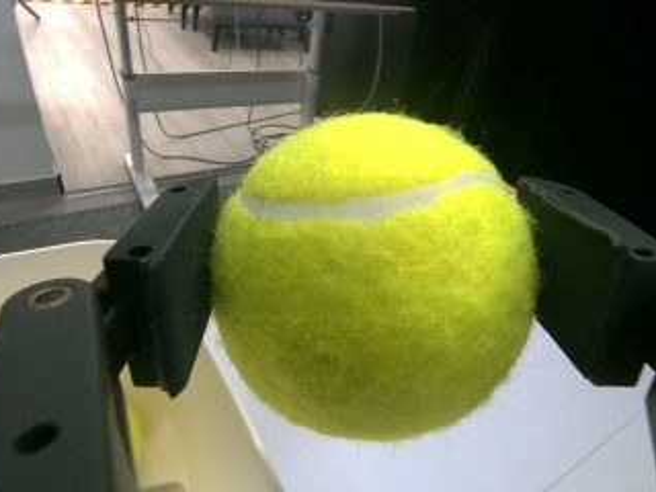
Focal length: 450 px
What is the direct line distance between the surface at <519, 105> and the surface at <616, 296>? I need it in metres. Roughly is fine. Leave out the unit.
1.6
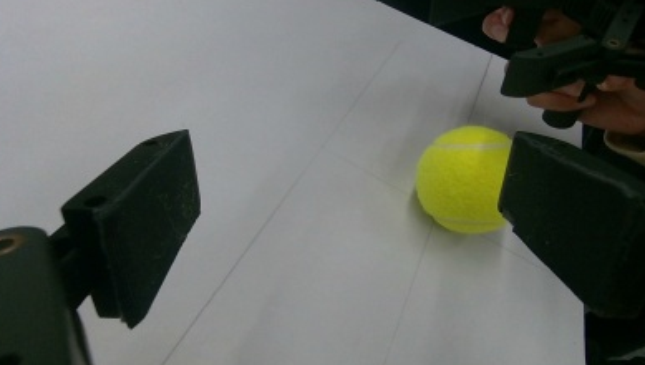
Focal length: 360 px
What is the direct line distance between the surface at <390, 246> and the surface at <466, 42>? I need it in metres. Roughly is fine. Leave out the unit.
0.3
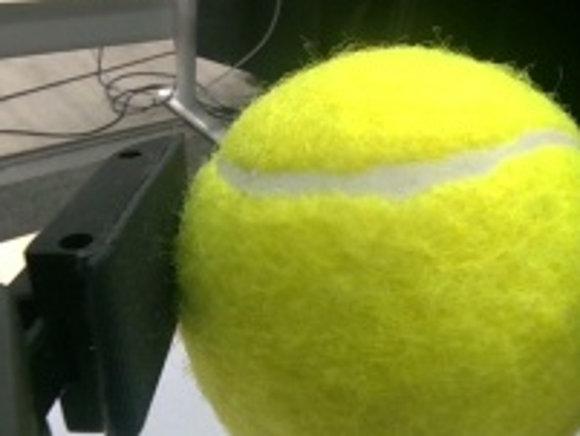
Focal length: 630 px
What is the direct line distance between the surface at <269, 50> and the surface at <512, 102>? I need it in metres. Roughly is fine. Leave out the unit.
2.1
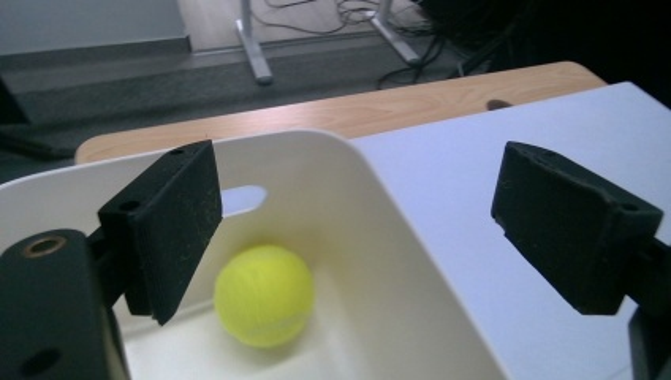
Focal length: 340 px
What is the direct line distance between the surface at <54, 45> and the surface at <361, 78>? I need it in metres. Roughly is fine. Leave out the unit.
1.2
